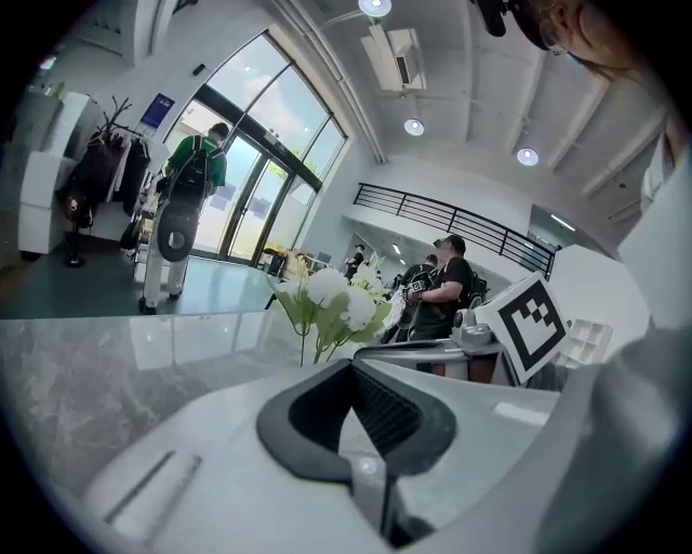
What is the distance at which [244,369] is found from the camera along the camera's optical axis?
30.1 cm

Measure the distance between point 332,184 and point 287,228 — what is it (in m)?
1.62

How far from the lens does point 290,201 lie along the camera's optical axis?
11.311 feet

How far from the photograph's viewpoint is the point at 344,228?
16.127 ft

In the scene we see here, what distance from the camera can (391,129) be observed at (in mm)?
3985

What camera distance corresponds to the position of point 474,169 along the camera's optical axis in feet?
10.94

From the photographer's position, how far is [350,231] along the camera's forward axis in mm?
5219

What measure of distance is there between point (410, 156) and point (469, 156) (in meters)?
1.75

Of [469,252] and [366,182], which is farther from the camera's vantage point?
[366,182]

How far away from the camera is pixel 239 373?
11.11 inches

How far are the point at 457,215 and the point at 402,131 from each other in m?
3.20

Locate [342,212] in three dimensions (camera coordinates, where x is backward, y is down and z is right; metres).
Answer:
(-4.556, -1.918, -0.154)

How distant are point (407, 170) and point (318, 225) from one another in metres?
3.05

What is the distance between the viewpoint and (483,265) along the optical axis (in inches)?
125.28

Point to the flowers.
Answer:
(324, 298)

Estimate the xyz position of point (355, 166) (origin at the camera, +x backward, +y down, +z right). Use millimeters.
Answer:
(-4142, -3220, 219)

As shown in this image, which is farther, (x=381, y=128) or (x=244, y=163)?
(x=381, y=128)

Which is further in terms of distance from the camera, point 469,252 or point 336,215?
point 336,215
